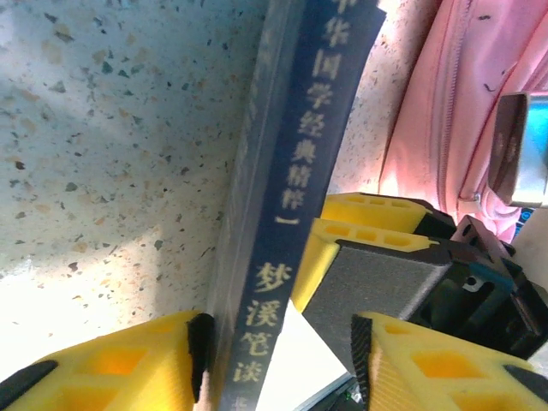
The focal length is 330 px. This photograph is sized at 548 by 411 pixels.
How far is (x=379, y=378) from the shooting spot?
0.225 ft

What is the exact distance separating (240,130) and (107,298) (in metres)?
0.075

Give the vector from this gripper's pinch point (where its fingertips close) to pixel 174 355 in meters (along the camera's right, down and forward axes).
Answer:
(-0.021, -0.004, -0.026)

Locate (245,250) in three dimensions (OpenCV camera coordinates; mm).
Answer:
(-6, 9, 66)

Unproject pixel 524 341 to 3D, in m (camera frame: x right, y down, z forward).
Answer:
(0.077, 0.042, 0.101)

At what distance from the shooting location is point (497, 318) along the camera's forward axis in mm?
115

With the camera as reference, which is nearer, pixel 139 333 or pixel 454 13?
pixel 139 333

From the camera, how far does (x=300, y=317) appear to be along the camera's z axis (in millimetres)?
258

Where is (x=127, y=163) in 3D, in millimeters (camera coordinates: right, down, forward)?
(-42, -12, 96)

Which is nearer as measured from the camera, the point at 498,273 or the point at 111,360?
the point at 111,360

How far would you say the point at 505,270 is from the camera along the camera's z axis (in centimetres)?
11.8

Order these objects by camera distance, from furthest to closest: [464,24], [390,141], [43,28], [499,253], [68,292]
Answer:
[390,141] > [464,24] > [499,253] > [68,292] > [43,28]

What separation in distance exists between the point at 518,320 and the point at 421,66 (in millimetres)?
140

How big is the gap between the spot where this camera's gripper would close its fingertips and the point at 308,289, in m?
0.038

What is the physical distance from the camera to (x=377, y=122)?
0.651 ft

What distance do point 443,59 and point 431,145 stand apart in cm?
4.7

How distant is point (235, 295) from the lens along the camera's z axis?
7.1 cm

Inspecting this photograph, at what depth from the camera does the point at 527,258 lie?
0.467 ft

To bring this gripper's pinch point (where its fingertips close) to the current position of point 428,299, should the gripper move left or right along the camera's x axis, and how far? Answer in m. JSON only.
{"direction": "right", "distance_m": 0.054}

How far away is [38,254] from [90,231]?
0.046ft

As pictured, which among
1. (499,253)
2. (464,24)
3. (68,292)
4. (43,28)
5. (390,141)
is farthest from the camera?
(390,141)

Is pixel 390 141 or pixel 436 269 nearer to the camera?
pixel 436 269

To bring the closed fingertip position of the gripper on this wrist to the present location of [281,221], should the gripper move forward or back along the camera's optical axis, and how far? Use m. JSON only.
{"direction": "back", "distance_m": 0.032}

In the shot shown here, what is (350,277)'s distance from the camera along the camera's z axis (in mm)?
121

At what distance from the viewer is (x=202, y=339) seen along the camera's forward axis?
8.6 cm

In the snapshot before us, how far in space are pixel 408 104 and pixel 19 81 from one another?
188 millimetres

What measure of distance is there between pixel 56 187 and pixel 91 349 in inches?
1.67
